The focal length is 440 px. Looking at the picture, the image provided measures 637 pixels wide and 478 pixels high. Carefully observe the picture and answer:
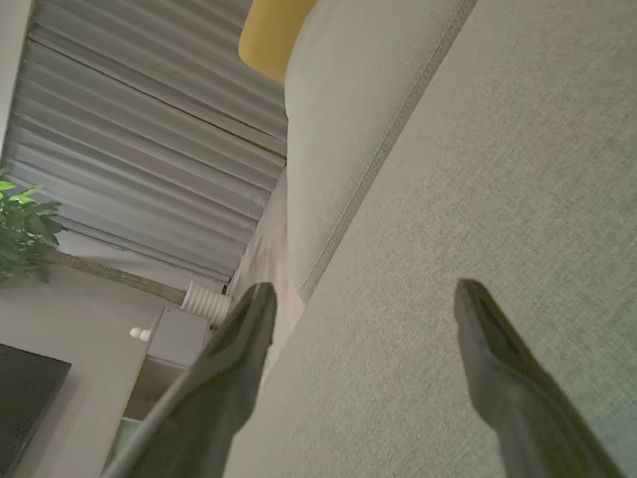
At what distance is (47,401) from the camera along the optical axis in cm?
252.3

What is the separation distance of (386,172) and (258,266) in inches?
111.41

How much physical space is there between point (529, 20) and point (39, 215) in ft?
11.483

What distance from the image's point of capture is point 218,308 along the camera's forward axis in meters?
3.552

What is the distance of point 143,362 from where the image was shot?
2.788 meters

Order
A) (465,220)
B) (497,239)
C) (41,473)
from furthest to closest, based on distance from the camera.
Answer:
(41,473) → (465,220) → (497,239)

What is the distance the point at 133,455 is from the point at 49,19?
13.434 ft

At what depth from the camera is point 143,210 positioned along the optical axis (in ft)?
13.075

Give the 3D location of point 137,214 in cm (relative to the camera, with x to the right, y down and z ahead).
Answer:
(-155.7, -20.6, 399.4)

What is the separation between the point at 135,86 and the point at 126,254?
1.450 meters

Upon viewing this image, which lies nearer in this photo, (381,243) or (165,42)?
(381,243)

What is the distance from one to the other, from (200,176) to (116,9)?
51.81 inches

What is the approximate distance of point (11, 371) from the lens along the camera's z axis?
258.7 cm

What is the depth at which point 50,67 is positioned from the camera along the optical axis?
3.466 m

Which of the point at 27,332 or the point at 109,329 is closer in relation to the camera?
the point at 27,332

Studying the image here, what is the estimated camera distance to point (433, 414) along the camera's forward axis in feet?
0.630

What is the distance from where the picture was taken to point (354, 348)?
0.287 m

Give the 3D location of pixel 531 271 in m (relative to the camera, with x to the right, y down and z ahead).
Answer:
(0.086, 0.013, 0.172)

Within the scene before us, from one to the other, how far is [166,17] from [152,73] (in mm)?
415

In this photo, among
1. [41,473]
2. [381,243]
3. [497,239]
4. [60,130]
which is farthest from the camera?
[60,130]

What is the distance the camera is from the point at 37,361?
271.3 cm

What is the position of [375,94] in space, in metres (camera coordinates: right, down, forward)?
(0.078, -0.195, 0.606)

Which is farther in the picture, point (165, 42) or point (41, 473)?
point (165, 42)
